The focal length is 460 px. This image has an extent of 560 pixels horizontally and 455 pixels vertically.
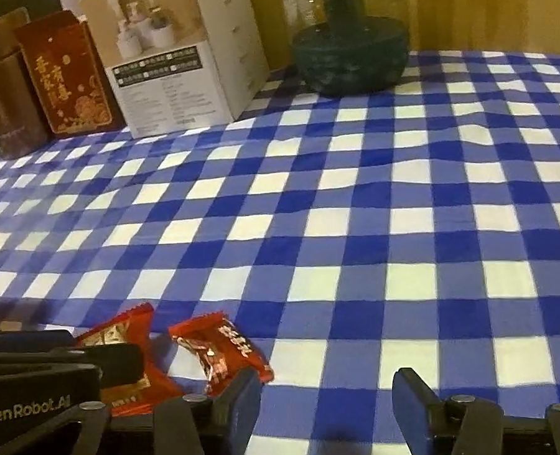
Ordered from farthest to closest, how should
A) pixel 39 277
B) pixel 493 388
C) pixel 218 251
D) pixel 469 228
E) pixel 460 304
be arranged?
pixel 39 277 > pixel 218 251 > pixel 469 228 > pixel 460 304 > pixel 493 388

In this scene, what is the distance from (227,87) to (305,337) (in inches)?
12.25

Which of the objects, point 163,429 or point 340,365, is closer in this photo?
point 163,429

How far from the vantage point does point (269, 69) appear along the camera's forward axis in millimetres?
566

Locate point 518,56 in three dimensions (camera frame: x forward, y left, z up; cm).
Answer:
(49.3, -28.6, 21.8)

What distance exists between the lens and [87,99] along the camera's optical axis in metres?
0.532

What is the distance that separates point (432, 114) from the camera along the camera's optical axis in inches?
15.90

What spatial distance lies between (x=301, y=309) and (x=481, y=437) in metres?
0.180

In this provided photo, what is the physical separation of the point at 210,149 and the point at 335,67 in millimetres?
147

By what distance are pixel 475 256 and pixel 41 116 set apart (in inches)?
22.62

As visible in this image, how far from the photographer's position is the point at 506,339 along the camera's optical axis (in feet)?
0.662

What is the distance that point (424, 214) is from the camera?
29.1cm

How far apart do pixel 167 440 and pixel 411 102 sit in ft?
1.370

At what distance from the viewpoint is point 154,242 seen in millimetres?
335

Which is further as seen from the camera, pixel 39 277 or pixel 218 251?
pixel 39 277

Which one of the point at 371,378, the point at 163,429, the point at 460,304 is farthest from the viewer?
the point at 460,304

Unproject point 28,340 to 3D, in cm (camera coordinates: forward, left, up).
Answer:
(20.1, 12.5, -5.2)

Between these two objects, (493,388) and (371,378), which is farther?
(371,378)

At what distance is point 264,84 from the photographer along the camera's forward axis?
0.549 meters

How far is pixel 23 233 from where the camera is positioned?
1.325 ft

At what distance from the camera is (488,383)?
0.609 ft

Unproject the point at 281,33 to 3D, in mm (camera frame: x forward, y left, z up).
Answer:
(546, 2, 242)

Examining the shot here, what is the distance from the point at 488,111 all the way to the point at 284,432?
0.338 metres
